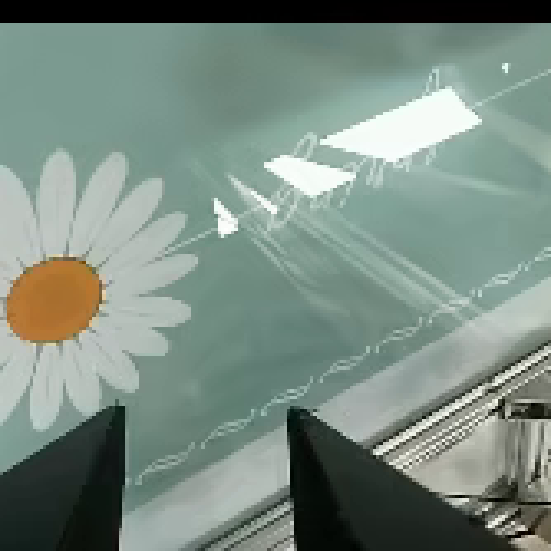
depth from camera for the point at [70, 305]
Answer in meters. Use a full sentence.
The point at [70, 305] sits 0.305 m from the camera.

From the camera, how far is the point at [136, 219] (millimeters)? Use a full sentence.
From the lens, the point at [136, 219] is about 304 mm away.

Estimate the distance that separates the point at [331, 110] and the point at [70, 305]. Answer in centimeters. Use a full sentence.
The straight-line distance between the point at [331, 110] and the point at [70, 305] is 13.3 cm.

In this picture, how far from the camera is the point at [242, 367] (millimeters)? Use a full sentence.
From the lens, the point at [242, 367] is about 373 mm away.

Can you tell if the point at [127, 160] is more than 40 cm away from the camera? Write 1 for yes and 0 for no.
0

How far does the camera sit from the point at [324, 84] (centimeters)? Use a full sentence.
The point at [324, 84] appears at a camera distance of 32.5 cm.

